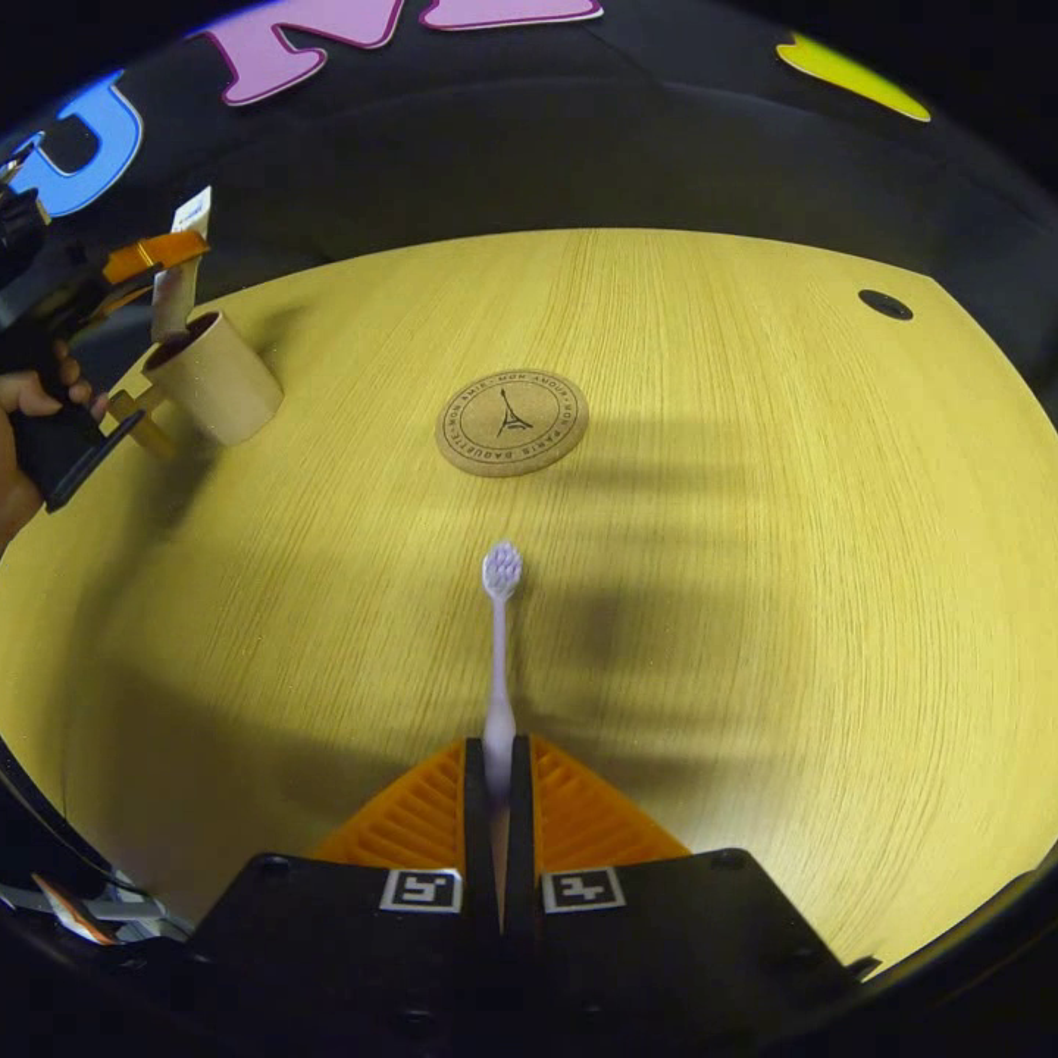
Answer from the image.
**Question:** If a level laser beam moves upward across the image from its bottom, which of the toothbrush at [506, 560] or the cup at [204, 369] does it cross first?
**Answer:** the toothbrush

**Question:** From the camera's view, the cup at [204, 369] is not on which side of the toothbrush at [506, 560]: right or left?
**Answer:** right

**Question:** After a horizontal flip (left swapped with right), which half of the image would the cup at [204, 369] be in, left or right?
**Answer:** right

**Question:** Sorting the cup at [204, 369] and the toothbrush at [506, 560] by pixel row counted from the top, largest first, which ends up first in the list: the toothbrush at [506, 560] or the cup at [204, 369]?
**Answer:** the toothbrush

